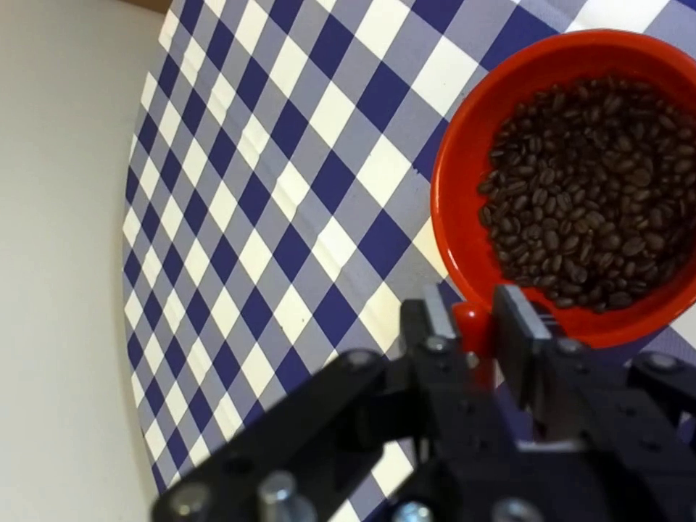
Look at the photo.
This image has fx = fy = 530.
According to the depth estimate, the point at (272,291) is 0.539 m from the camera.
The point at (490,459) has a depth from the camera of 0.083 m.
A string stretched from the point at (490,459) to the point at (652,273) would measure 0.238 m.
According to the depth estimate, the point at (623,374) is 0.115 m from the camera.
